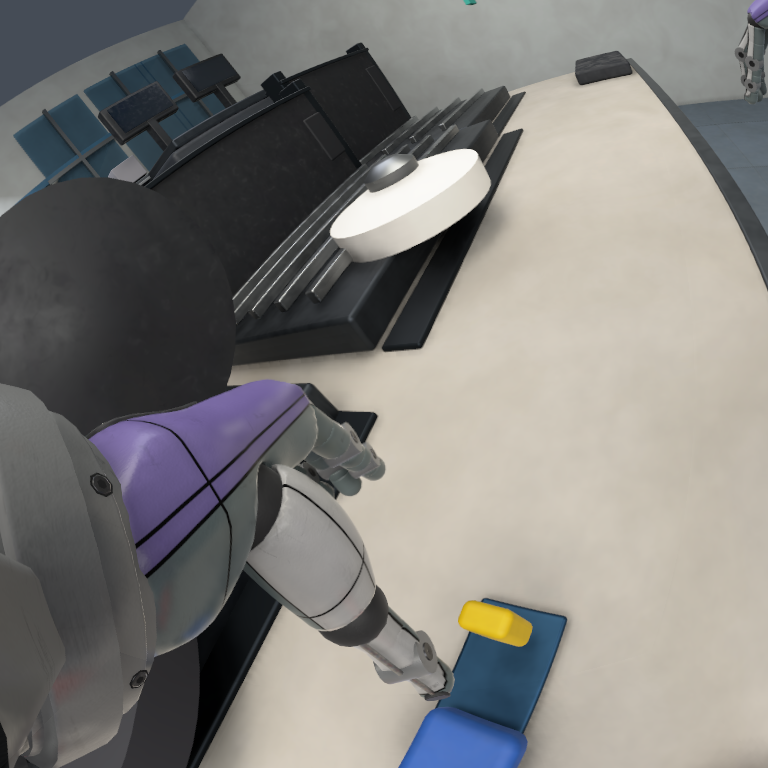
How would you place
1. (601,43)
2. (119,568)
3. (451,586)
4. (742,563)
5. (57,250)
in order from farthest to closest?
(601,43), (57,250), (451,586), (742,563), (119,568)

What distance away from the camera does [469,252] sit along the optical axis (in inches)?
28.57

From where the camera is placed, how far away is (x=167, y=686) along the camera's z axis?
26.1cm

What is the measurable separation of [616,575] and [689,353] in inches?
9.83

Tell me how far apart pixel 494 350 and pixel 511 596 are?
1.041ft

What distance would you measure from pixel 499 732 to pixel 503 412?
0.330 metres

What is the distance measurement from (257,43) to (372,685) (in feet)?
19.745

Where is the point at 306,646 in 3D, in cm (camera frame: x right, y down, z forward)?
(-8.4, 28.6, 36.0)

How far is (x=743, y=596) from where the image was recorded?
0.179m

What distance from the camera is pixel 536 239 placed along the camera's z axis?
0.635m

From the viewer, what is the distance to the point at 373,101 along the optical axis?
1736 millimetres

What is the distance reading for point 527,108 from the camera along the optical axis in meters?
1.335

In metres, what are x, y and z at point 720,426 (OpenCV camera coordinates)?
(0.314, 0.040, 0.274)

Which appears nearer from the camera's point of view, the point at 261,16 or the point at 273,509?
the point at 273,509

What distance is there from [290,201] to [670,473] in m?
1.326

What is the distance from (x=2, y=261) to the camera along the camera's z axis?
1.028 ft

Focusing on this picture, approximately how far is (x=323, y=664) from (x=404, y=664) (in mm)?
314

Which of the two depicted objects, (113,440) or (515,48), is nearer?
(113,440)

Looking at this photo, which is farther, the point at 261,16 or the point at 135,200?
the point at 261,16

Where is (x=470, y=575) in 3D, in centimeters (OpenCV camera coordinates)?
(8.0, 17.8, 33.2)

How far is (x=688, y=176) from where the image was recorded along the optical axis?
0.513 m

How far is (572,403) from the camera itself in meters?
0.393

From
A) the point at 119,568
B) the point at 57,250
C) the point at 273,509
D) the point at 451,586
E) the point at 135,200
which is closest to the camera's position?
the point at 119,568
